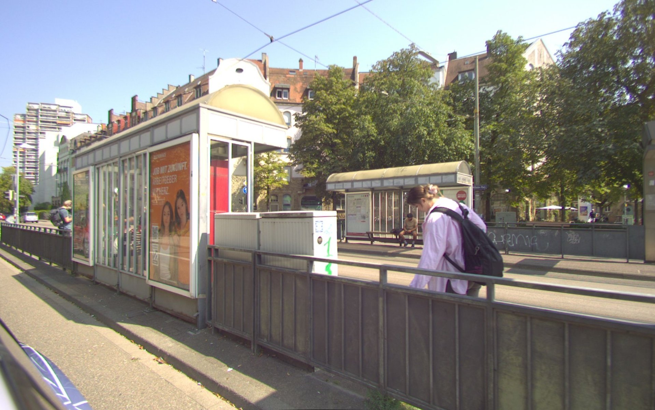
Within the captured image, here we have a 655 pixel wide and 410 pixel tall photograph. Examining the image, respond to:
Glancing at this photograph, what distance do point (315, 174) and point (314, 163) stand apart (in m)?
1.01

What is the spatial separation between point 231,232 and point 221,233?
793mm

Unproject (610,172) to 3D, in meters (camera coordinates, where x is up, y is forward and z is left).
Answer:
(1.50, 16.97, -14.38)

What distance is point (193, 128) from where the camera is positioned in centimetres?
398

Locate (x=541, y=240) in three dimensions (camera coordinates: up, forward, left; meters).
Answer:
(-1.04, 9.95, -6.41)

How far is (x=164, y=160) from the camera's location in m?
4.41

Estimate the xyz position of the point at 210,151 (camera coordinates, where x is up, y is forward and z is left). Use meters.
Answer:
(0.59, 3.97, 1.30)

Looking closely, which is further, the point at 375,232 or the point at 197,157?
the point at 375,232

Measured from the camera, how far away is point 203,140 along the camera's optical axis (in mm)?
3951

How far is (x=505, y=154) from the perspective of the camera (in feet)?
72.1

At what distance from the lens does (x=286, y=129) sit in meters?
4.99

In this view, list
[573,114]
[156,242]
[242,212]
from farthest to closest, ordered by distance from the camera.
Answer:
[573,114]
[156,242]
[242,212]

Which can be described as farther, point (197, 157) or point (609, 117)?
point (609, 117)

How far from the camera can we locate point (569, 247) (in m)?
9.52

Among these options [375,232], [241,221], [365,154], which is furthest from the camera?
[365,154]

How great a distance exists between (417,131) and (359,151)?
5754 millimetres

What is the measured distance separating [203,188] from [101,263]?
3900 millimetres

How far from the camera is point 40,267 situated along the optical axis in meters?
8.94

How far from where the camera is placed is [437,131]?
21158 mm

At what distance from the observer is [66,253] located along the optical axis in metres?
7.80

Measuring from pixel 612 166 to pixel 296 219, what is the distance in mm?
19247

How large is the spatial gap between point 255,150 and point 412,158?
65.8ft

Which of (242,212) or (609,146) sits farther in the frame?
(609,146)
